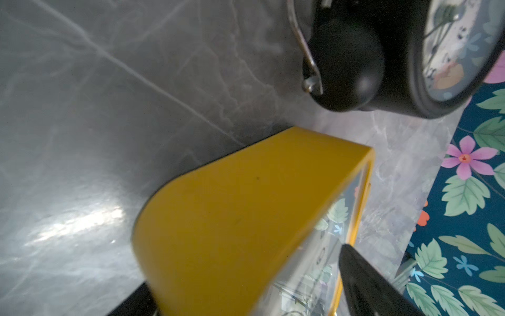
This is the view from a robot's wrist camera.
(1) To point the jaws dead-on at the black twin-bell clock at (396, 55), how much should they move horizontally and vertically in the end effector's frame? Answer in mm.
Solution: 49 right, 89 up
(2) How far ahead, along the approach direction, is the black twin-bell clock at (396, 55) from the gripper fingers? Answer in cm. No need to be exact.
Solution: 1
